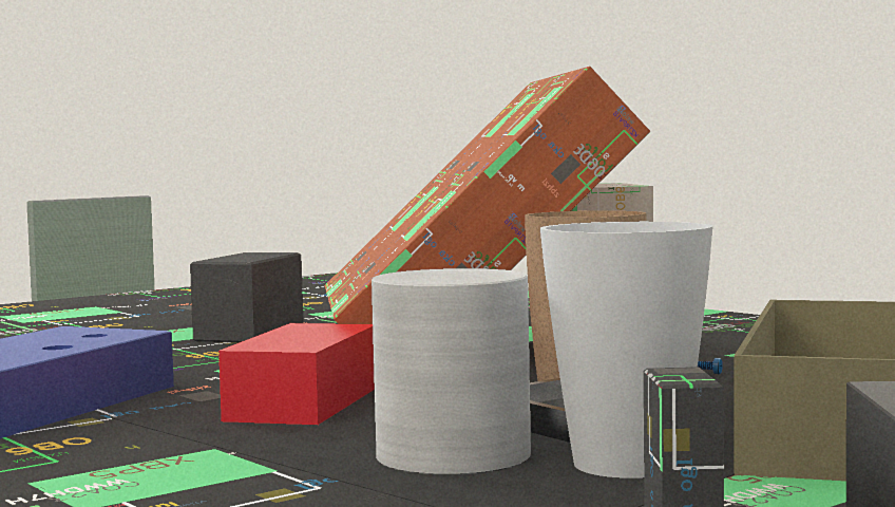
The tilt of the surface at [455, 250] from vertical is 0 deg.
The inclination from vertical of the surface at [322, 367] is 0 deg.
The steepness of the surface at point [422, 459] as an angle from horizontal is 90 deg.
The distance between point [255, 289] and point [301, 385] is 24cm.
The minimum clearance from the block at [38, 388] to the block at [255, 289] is 13cm.
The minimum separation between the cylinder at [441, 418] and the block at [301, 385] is 5cm.
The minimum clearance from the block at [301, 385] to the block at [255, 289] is 14cm.
